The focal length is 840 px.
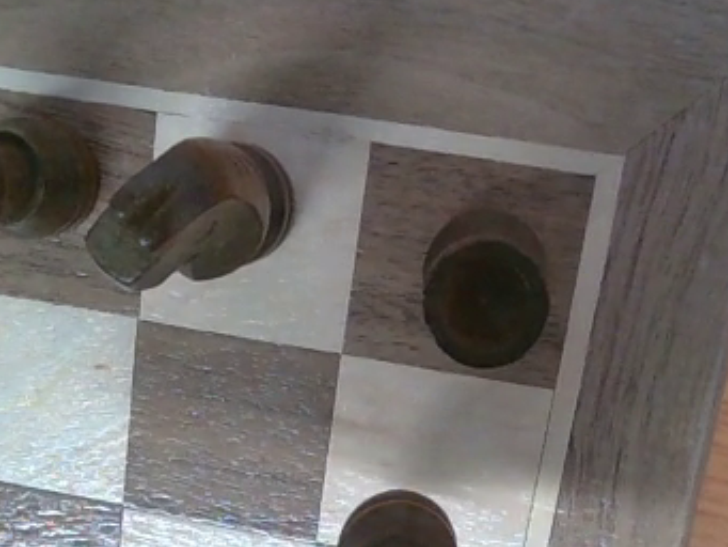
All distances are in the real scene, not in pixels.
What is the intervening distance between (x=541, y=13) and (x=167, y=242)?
2.33 inches

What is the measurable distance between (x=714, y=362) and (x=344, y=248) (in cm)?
5.3

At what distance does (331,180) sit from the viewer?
4.63 inches

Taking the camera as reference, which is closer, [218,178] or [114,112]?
[218,178]

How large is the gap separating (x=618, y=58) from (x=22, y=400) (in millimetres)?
99

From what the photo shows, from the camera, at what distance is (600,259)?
11.4 cm

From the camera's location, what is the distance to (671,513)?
0.381ft

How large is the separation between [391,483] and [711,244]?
56 millimetres

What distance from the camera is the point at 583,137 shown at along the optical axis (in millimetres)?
112

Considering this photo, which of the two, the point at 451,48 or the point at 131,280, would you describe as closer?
the point at 131,280

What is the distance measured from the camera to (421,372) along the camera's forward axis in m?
0.119

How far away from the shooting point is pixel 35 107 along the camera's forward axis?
12.2 centimetres

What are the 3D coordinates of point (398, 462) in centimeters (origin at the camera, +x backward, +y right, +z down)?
(-12.1, 0.5, 2.8)

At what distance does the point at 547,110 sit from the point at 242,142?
0.138 feet

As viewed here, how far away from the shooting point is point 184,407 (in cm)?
12.5

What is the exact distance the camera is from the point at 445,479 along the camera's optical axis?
4.73 inches

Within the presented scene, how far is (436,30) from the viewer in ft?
0.372

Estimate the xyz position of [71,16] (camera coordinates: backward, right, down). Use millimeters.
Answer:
(-120, -41, -36)

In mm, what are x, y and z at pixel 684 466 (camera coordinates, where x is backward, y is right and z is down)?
(-115, 45, 27)

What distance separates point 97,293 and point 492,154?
0.061 m

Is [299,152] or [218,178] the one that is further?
[299,152]
